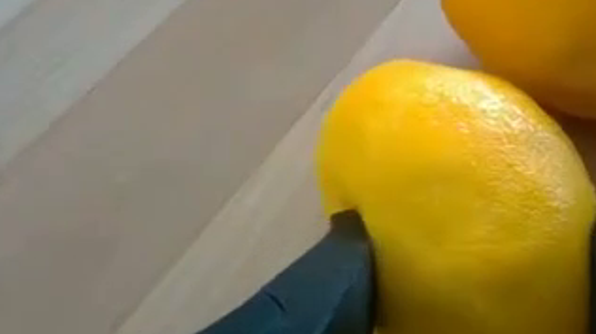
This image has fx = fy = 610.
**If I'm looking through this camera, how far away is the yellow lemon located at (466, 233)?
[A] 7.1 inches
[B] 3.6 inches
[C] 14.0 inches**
[B]

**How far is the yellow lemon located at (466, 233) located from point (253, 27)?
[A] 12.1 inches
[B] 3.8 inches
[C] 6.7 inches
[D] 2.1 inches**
[B]

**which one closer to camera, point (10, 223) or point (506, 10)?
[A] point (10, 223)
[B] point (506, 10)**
[B]

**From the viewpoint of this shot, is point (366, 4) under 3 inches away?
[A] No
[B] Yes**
[A]

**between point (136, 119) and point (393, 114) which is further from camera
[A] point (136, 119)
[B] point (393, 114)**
[A]

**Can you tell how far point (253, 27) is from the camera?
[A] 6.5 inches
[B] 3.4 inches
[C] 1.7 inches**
[A]

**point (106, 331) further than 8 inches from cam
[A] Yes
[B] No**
[B]

